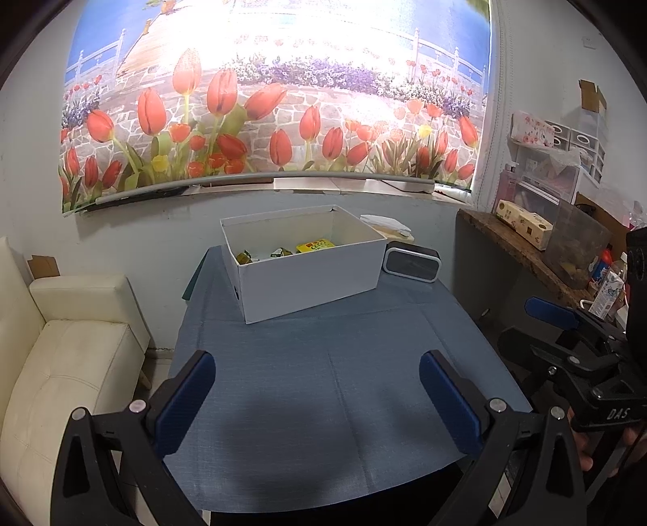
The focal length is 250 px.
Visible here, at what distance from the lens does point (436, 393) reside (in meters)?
0.088

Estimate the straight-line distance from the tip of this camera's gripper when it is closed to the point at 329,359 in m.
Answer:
0.254

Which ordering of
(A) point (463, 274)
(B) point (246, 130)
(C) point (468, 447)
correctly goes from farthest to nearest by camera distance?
1. (A) point (463, 274)
2. (B) point (246, 130)
3. (C) point (468, 447)

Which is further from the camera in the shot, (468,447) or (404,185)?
(404,185)

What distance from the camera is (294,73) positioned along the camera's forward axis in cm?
46.7

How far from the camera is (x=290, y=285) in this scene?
1.341 feet

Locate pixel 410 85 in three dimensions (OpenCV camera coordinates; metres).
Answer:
(0.270, -0.575, 0.534)

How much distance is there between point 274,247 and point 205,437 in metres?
0.440

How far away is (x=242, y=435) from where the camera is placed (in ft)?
0.831

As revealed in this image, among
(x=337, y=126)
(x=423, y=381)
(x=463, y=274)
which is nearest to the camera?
(x=423, y=381)

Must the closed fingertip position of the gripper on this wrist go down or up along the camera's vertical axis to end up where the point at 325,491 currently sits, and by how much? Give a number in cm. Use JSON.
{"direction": "down", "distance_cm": 20.2}

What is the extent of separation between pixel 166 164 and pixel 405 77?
0.717 m

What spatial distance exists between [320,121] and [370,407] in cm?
65.4

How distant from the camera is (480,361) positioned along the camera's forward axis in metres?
0.365

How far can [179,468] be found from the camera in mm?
198

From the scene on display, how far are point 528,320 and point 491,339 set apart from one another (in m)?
0.267

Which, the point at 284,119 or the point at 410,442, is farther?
the point at 284,119

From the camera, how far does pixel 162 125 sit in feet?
1.484

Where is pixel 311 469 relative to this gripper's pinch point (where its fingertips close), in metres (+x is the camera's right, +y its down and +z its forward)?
(-0.009, 0.185, 0.096)

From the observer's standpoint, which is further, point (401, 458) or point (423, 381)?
point (401, 458)

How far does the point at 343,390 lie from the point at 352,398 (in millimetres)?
17

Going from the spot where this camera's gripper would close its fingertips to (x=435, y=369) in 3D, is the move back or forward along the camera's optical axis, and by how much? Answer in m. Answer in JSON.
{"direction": "back", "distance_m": 0.039}

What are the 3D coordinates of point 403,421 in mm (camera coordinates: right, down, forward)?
(114, 191, 283)

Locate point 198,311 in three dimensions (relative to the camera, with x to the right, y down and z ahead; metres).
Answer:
(-0.227, 0.059, 0.426)

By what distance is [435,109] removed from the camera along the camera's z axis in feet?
1.954

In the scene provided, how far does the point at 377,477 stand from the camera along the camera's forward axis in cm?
22.0

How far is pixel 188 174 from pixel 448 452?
31.12 inches
